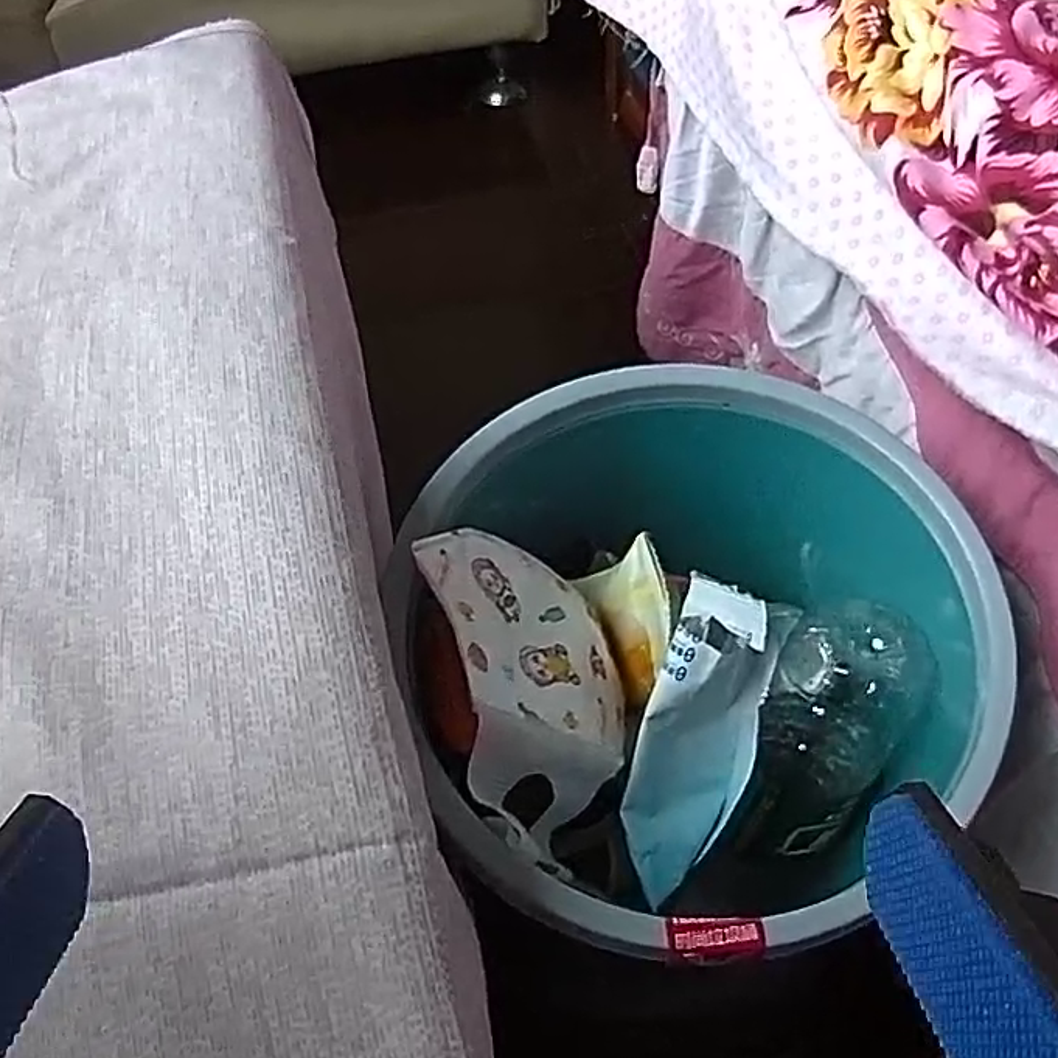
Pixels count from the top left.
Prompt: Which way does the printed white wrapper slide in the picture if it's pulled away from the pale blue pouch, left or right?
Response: left

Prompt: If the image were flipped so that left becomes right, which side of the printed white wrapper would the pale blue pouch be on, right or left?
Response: left

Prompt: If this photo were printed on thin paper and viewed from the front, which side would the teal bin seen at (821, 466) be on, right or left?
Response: right

